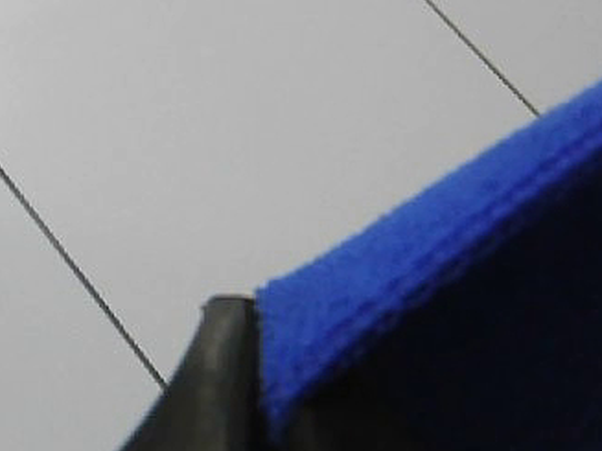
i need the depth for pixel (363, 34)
Close to 31.8 inches.
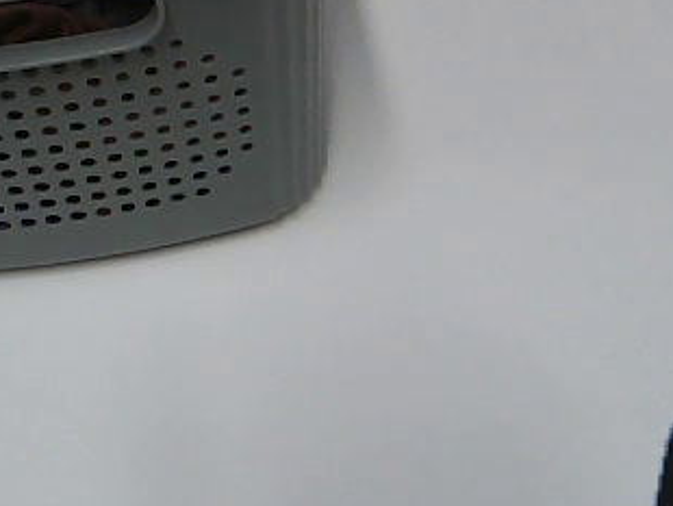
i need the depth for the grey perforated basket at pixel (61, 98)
Close to 14.5 inches.
